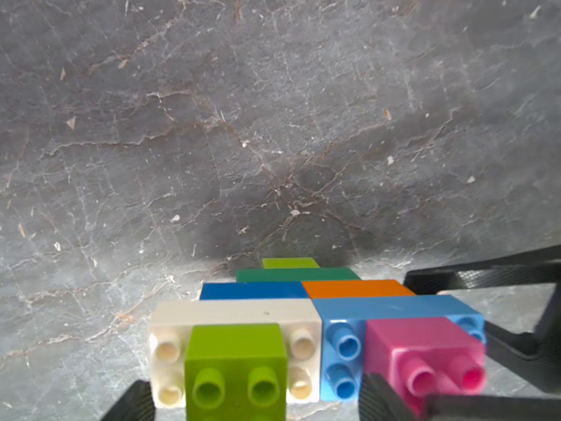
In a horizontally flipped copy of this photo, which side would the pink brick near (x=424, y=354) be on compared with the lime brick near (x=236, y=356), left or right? left
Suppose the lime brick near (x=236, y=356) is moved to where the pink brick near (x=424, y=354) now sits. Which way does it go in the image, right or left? right
